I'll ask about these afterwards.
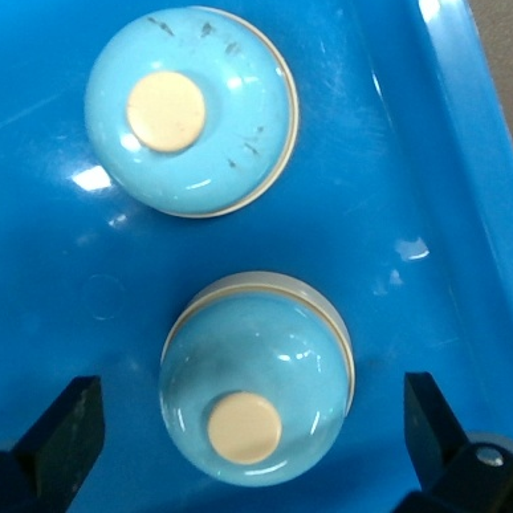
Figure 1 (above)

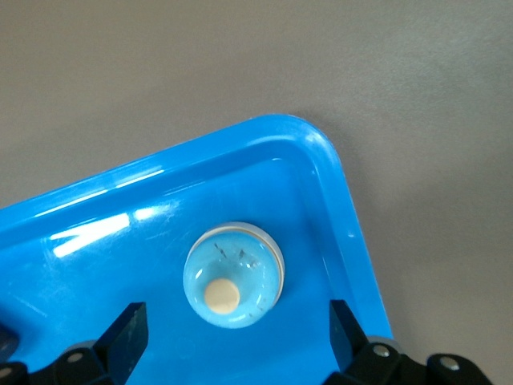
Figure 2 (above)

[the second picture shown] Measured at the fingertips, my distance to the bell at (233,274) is 0.018 m.
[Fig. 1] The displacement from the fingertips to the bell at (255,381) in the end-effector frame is 0.002 m to the right, 0.011 m up and 0.021 m back.
